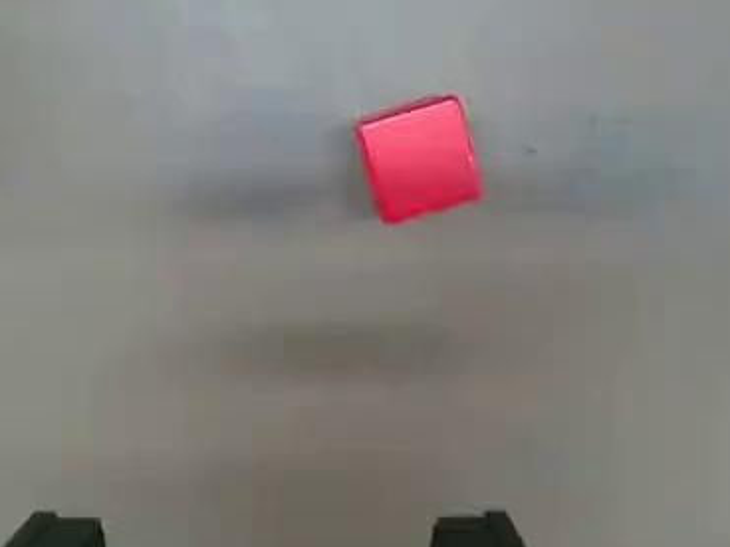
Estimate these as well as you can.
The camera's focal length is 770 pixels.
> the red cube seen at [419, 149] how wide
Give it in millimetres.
48 millimetres
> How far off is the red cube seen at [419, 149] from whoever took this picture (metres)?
0.348 metres
